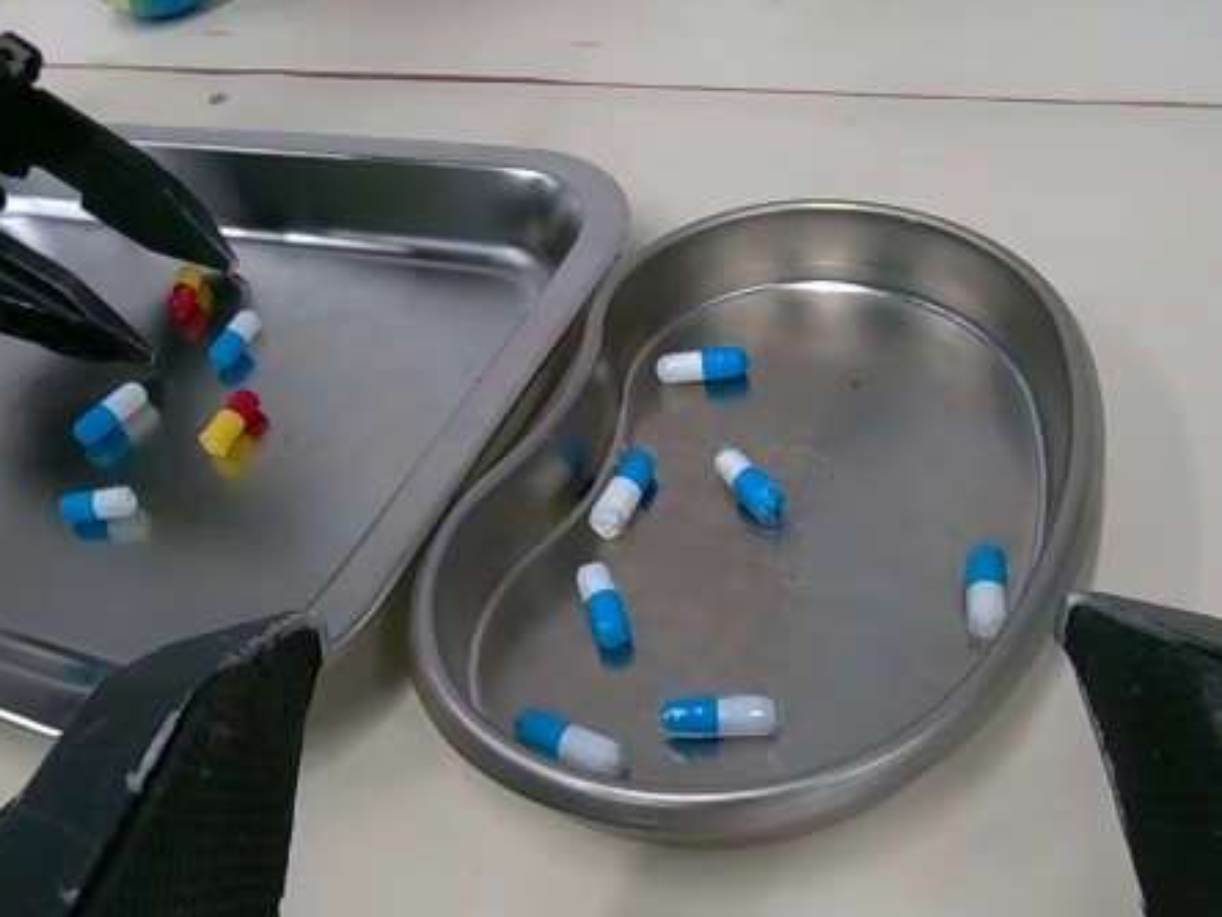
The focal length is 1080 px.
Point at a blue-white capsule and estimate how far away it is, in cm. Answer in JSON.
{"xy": [686, 717], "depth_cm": 19.6}
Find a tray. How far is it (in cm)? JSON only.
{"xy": [917, 403], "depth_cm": 24.7}
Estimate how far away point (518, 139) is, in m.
0.366
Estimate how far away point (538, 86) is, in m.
0.392
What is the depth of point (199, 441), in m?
0.285
